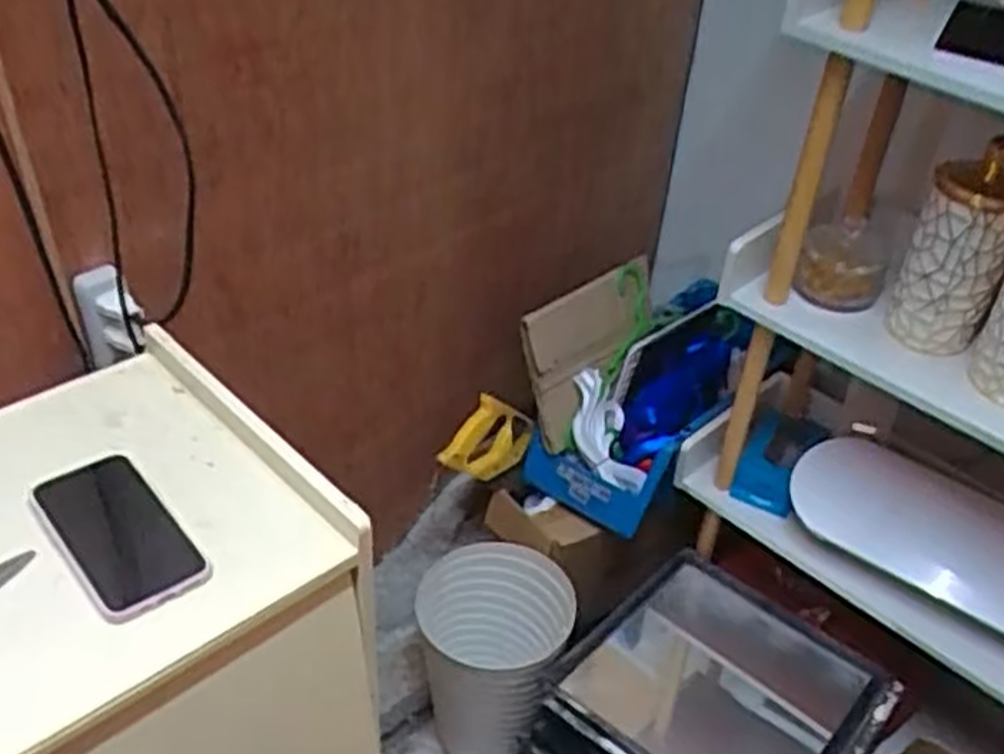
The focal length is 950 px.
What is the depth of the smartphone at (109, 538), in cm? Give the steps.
Edge pixels: (74, 468), (164, 601)
Actual size parallel to the image plane ≈ 11.1 cm
Size in the image = √((164 − 74)² + (601 − 468)²) = 161 px
Depth = focal length × actual size ÷ size in the image = 950 × 11.1 ÷ 161 = 65.5 cm
